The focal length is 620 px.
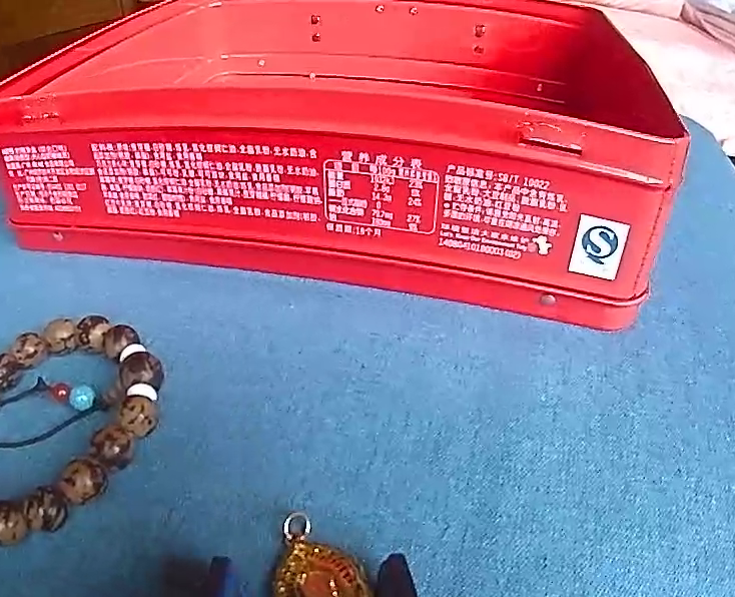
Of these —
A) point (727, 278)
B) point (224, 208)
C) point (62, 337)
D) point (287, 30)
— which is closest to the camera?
point (62, 337)

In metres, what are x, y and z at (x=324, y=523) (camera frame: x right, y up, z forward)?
(-0.009, -0.050, 0.132)

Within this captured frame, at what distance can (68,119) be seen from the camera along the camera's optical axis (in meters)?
0.187

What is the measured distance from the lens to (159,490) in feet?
0.451

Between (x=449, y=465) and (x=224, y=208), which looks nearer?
(x=449, y=465)

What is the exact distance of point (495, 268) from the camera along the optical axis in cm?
18.9

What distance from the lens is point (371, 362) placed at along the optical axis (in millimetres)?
175

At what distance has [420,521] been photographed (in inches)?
5.25

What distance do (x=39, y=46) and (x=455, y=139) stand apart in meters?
3.799

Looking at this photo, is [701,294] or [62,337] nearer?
[62,337]

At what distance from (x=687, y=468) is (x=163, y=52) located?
326 millimetres

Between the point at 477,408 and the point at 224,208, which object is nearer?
the point at 477,408

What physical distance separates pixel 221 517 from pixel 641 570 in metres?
0.100

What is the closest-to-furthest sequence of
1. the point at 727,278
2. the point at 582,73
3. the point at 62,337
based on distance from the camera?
the point at 62,337 → the point at 727,278 → the point at 582,73

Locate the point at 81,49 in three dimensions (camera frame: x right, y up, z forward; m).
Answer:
(-0.129, 0.125, 0.254)

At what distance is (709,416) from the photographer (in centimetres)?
16.3

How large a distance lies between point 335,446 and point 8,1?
413.7 cm

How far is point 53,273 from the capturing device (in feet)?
0.702

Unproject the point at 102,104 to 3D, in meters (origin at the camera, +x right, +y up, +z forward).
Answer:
(-0.083, 0.067, 0.182)

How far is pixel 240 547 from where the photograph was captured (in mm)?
126

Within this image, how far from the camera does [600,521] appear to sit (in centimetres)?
13.4

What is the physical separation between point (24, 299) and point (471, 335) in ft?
0.517

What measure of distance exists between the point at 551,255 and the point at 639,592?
0.100 metres
